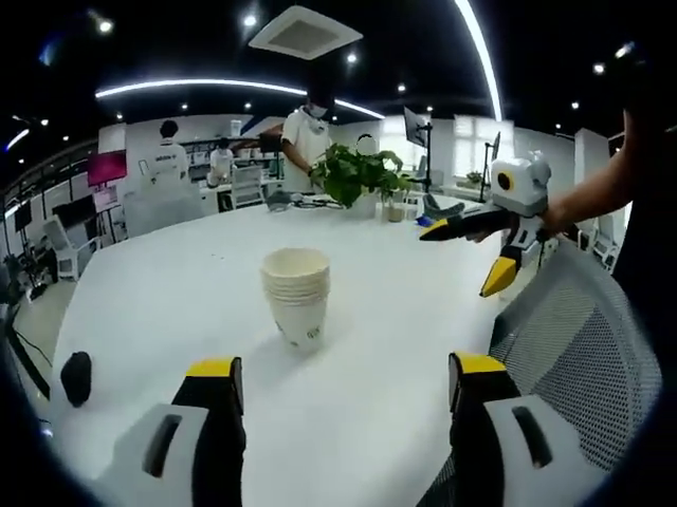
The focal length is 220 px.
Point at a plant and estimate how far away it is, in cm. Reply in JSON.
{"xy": [346, 173], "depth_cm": 77.2}
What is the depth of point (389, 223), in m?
0.849
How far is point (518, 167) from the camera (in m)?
0.194
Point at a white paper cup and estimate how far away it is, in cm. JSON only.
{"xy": [299, 321], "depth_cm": 22.4}
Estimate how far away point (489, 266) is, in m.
0.490
